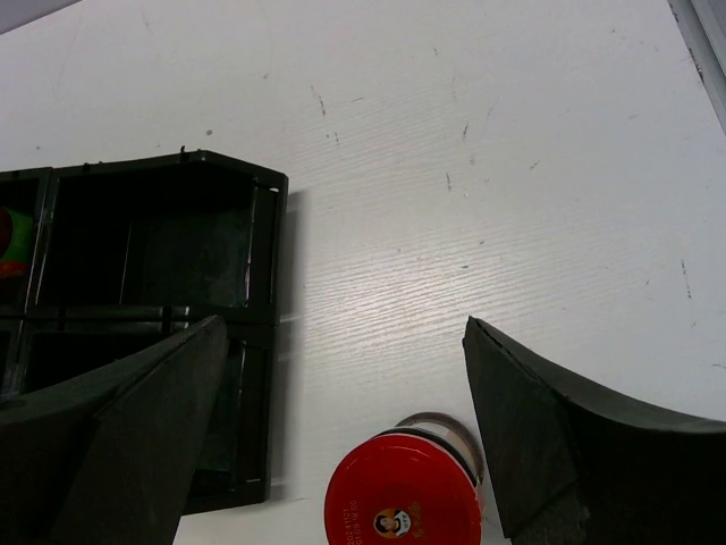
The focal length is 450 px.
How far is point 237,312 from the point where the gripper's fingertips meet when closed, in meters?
0.182

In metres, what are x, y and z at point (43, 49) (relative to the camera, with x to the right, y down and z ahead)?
(-0.360, -0.258, 0.495)

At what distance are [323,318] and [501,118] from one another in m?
0.209

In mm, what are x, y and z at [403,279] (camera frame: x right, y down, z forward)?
(30, 1, 339)

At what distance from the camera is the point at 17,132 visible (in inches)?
18.91

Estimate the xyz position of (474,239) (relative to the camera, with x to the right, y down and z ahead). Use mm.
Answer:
(83, -30, 331)

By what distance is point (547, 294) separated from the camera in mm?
310

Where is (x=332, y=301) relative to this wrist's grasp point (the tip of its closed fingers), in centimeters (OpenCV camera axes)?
(-1.8, 0.1, 20.1)

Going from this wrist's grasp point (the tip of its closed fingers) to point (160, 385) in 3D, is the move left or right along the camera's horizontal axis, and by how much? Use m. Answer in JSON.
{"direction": "left", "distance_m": 0.040}

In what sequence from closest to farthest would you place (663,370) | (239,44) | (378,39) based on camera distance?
(663,370) → (378,39) → (239,44)

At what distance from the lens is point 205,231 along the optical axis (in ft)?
1.289

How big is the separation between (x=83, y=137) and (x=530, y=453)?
51.9 cm

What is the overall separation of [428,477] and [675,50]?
0.349m

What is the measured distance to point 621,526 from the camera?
2.53 inches

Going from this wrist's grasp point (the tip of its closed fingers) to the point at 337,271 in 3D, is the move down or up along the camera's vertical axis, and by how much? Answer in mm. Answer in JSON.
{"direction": "up", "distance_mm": 22}

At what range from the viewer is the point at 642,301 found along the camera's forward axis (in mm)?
294

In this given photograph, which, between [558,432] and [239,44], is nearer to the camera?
[558,432]

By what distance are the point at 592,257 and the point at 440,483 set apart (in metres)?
0.207

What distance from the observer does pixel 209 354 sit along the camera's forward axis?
0.133 meters

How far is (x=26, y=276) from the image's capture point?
33.4 cm

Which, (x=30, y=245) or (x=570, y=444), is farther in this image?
(x=30, y=245)

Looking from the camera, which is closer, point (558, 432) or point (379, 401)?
point (558, 432)

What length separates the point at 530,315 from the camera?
0.310 metres

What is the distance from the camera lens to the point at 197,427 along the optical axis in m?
0.125

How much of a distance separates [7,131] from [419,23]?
0.456 metres

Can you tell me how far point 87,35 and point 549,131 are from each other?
49.2 centimetres

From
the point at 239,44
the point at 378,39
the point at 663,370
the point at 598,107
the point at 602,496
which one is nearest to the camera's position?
the point at 602,496
